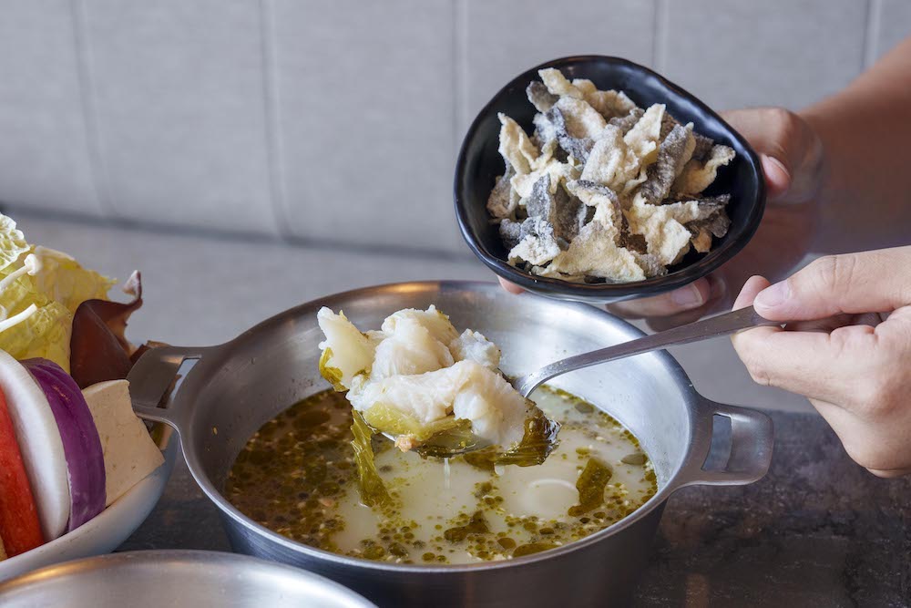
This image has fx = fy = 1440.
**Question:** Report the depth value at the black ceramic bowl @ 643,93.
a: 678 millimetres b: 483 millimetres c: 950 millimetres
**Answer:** a

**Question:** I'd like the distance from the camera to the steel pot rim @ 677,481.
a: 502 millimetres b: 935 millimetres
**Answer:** a

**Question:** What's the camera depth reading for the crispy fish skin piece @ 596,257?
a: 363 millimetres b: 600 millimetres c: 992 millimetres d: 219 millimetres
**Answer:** b

